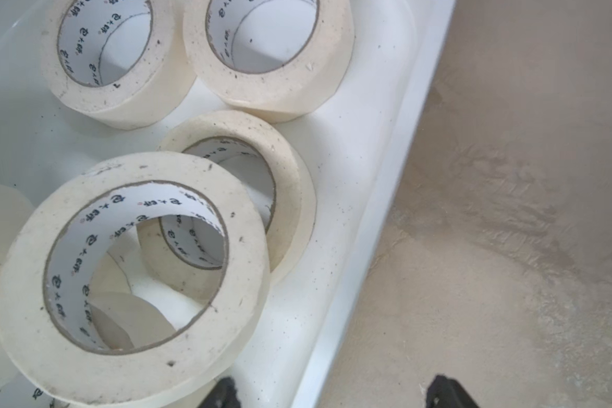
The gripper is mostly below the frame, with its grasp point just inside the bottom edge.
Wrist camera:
Q1. What's the offset between my fingertips and the flat-lying roll at (135, 188), per axis of my own frame?
A: left by 10.7 cm, then up by 1.1 cm, then forward by 10.5 cm B: right by 10.7 cm, then up by 1.1 cm, then forward by 10.5 cm
A1. A

